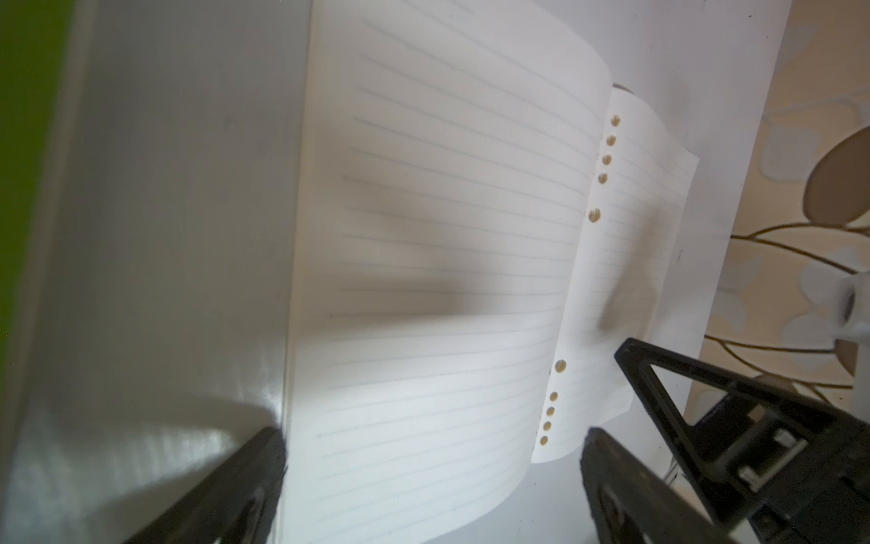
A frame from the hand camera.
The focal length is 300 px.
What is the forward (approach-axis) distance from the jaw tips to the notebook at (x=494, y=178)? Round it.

Around 0.06 m

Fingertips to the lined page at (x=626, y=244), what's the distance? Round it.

Around 0.18 m

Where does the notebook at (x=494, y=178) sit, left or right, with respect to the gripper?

Right

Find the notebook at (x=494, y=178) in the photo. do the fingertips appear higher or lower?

Lower

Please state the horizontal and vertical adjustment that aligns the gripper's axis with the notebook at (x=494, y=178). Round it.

Right by 0.02 m; up by 0.06 m

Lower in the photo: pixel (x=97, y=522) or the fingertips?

Pixel (x=97, y=522)

